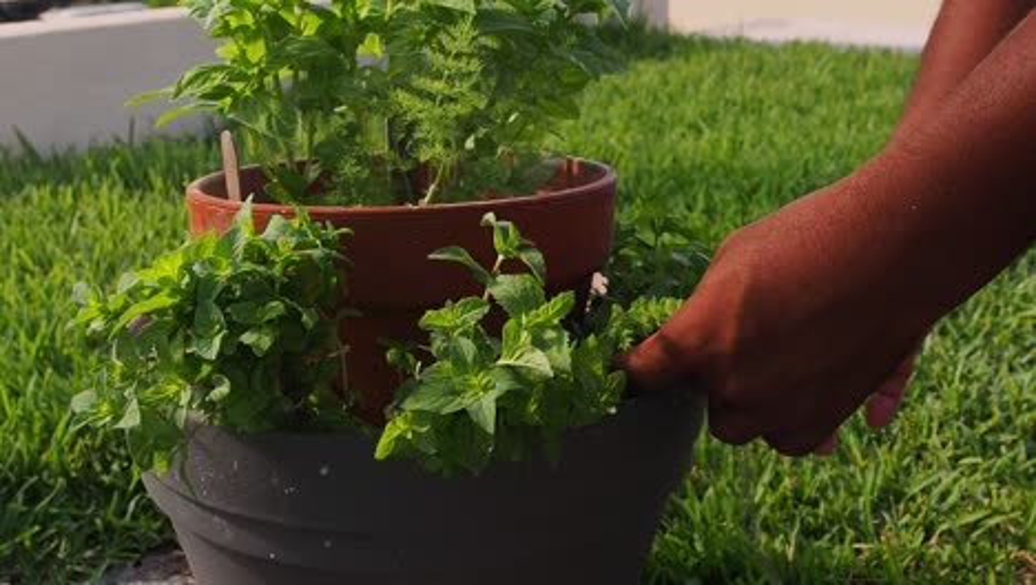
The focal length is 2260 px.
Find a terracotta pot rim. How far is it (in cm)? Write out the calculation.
Pixel: (501, 202)
Endpoints: (191, 198), (612, 180)
Size in the image = √((612 − 191)² + (198 − 180)²) = 421 px
Actual size ≈ 25.3 cm
Depth = focal length × actual size / size in the image = 2260 × 25.3 / 421 = 135.8 cm
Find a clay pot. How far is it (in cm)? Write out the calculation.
Pixel: (417, 235)
Endpoints: (191, 231), (612, 231)
Size in the image = 612 − 191 = 421 px
Actual size ≈ 24.1 cm
Depth = focal length × actual size / size in the image = 2260 × 24.1 / 421 = 129.4 cm
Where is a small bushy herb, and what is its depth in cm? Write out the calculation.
Pixel: (220, 337)
Endpoints: (78, 413), (339, 271)
Size in the image = √((339 − 78)² + (413 − 271)²) = 297 px
Actual size ≈ 16.0 cm
Depth = focal length × actual size / size in the image = 2260 × 16.0 / 297 = 121.8 cm
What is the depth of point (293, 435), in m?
1.227
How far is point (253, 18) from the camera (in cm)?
130.2
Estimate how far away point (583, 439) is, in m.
1.241
